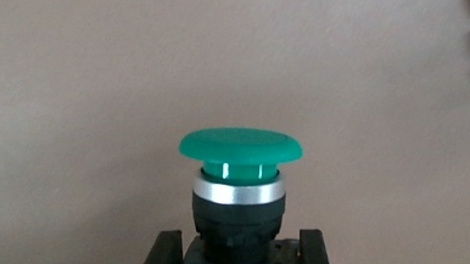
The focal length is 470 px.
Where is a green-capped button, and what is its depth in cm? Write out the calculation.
Pixel: (236, 155)
Opposite edges: (189, 156), (300, 156)
Span in pixels = 300 - 189 = 111 px
Actual span ≈ 3.3 cm
Distance = focal length · actual span / span in pixels = 470 · 3.3 / 111 = 14.0 cm
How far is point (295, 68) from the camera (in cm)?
28.9
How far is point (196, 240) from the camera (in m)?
0.150
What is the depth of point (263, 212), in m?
0.136
